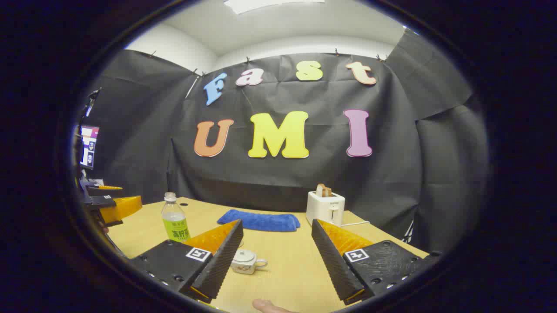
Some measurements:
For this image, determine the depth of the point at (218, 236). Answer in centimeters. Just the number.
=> 9.7
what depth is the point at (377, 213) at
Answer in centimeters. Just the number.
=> 59.4
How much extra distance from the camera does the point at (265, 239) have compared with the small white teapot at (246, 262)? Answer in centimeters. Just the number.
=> 21.5
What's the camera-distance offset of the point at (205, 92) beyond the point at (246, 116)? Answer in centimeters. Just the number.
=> 13.6
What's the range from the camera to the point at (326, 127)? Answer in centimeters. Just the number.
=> 73.9
